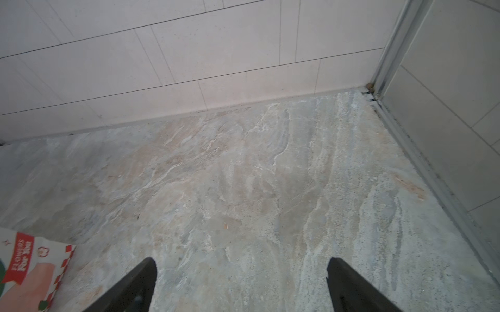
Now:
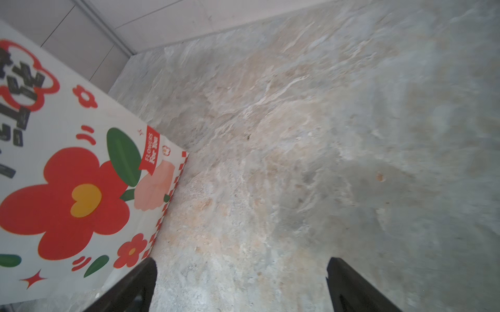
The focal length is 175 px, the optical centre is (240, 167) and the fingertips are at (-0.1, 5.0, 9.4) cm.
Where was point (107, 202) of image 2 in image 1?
out of view
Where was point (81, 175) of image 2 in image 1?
out of view
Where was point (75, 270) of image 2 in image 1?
out of view
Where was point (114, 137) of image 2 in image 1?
out of view
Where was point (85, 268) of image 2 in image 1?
out of view
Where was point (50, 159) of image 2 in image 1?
out of view
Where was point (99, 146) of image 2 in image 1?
out of view
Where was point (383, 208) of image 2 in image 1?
[228, 246]
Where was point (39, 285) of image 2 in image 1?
out of view
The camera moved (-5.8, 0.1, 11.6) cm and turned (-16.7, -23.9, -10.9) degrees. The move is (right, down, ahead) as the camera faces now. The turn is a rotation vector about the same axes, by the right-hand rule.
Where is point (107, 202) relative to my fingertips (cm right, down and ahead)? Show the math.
Match in image 1: out of view, so can't triangulate
Estimated depth ≈ 19.9 cm
Right of the camera ≈ -15.0 cm
Down from the camera ≈ 3.6 cm
Offset = (right, down, depth) - fingertips = (-15.0, 3.6, 19.9) - (-0.1, 5.0, 9.4) = (-14.9, -1.4, 10.5) cm
Is that point where the fingertips would close? no
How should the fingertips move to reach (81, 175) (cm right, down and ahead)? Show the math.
Match in image 1: out of view, so can't triangulate
Estimated depth ≈ 17.4 cm
Right of the camera = (x - centre x) × depth / focal length = (81 - 240) × 17.4 / 175 = -15.8 cm
Down from the camera = (y - centre y) × depth / focal length = (175 - 167) × 17.4 / 175 = 0.8 cm
Offset = (right, down, depth) - fingertips = (-15.8, 0.8, 17.4) - (-0.1, 5.0, 9.4) = (-15.7, -4.2, 8.0) cm
Is that point where the fingertips would close? no
